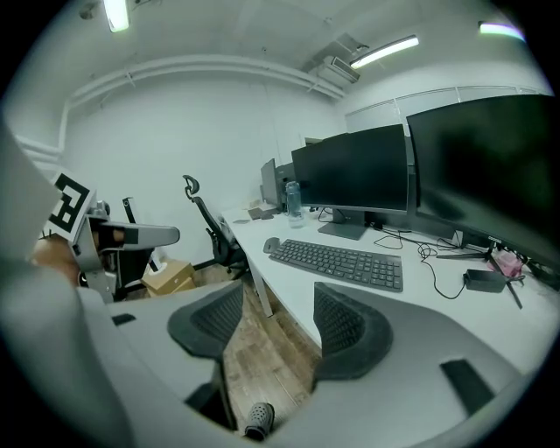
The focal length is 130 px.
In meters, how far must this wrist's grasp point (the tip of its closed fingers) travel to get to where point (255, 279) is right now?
0.85

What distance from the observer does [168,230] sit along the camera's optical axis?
144 millimetres

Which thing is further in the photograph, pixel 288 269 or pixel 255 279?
pixel 255 279

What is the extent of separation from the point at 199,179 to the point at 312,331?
6.204 feet

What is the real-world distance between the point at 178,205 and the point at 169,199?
139 mm

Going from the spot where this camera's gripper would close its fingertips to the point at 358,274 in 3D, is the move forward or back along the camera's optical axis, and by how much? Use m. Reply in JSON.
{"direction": "forward", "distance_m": 0.197}

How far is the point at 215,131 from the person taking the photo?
5.037 feet

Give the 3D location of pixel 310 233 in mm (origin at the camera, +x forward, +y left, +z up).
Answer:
(648, -153, -71)

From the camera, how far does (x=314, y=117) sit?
230.3 centimetres

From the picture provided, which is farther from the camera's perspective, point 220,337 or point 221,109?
point 221,109

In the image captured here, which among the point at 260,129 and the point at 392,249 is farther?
the point at 260,129

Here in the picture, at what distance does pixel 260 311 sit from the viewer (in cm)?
102.2

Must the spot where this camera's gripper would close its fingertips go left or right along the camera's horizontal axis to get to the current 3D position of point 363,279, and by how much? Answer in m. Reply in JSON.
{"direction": "right", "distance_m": 0.218}

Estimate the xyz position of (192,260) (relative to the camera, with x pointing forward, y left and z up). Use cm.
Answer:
(162.1, 122.6, -58.1)

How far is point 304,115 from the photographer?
86.17 inches

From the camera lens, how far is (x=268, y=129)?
1899 millimetres

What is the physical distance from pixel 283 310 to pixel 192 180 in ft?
4.38

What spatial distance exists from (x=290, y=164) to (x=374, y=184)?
0.97 m

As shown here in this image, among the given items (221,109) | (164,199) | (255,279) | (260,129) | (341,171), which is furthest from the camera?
(260,129)

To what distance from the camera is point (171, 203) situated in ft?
4.64

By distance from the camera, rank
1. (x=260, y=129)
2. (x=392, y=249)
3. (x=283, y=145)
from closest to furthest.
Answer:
1. (x=392, y=249)
2. (x=260, y=129)
3. (x=283, y=145)

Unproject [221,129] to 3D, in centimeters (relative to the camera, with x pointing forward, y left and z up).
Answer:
(156.6, 80.9, 126.5)

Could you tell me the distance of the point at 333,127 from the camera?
8.472 ft

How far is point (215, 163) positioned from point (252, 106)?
3.682 feet

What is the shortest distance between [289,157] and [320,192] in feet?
5.84

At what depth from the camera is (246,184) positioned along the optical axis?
187.0 centimetres

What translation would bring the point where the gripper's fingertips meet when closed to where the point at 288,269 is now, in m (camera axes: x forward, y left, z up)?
(0.298, -0.035, -0.109)
